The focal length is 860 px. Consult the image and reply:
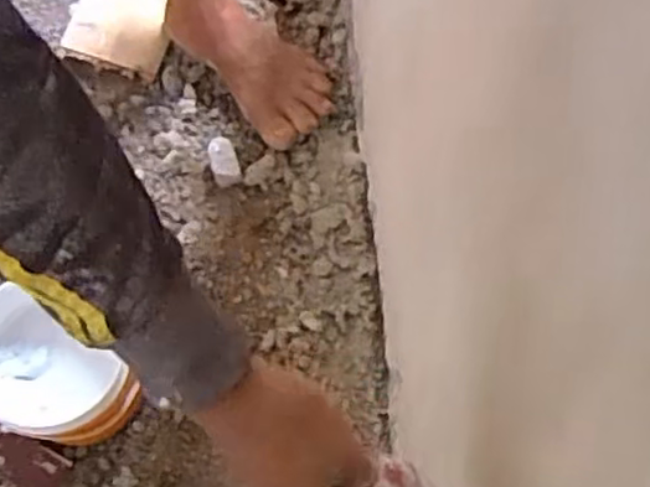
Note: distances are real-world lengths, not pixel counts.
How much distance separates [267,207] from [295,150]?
0.238 ft

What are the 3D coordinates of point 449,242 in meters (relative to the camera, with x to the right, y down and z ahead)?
(0.086, 0.000, 0.621)

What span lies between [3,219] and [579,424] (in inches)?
10.56

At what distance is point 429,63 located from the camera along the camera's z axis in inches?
26.52

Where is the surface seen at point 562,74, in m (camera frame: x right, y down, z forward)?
(0.107, -0.076, 0.421)

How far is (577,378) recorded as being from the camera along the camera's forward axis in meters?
0.393

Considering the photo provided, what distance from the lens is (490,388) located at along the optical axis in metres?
0.513

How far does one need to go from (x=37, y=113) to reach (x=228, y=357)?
0.150m

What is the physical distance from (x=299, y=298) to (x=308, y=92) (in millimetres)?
240

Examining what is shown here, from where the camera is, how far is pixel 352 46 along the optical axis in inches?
39.11

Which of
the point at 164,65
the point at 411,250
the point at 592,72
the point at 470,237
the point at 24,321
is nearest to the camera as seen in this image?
the point at 592,72

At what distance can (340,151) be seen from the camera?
99.1 centimetres

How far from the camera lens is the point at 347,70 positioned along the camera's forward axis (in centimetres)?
100.6

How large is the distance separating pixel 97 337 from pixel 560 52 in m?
0.254

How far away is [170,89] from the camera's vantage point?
3.364 ft

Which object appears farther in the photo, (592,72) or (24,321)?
(24,321)

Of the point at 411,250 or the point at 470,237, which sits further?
the point at 411,250

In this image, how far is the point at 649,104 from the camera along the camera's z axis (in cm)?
33.2

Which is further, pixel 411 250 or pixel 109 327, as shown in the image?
pixel 411 250

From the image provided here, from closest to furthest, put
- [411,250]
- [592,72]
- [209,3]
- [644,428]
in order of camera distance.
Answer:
[644,428]
[592,72]
[411,250]
[209,3]

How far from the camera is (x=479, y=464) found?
532 mm

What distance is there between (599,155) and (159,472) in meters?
0.623

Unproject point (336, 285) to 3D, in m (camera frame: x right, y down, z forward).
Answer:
(0.011, 0.047, 0.939)
